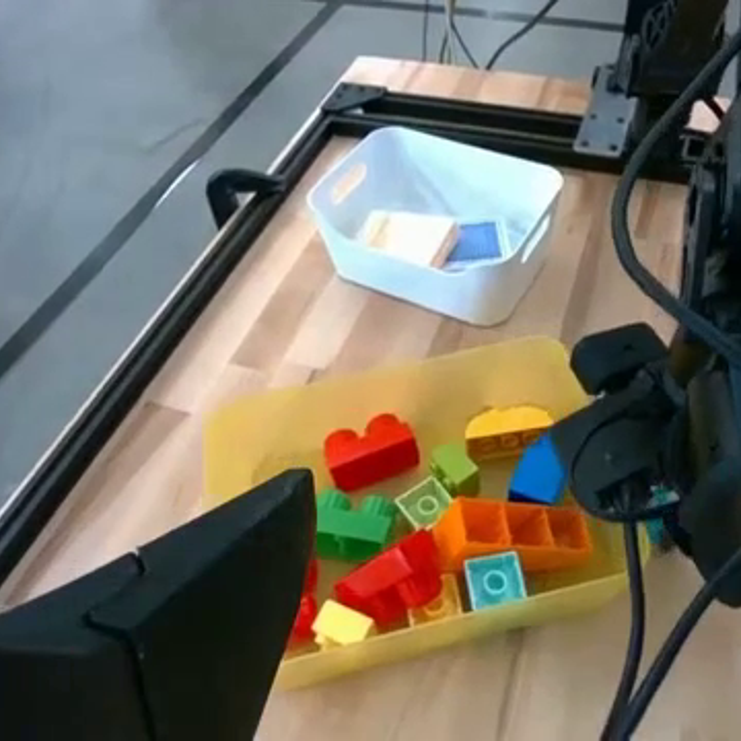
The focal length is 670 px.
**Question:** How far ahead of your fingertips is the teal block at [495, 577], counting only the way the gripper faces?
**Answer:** 23.6 centimetres.

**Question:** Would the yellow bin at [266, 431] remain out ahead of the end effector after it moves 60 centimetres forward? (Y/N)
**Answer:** N.

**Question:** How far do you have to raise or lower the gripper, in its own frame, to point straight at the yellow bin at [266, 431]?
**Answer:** 14.6 centimetres down.

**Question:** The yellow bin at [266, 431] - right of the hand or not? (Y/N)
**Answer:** N.

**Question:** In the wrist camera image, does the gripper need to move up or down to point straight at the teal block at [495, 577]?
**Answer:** Down.

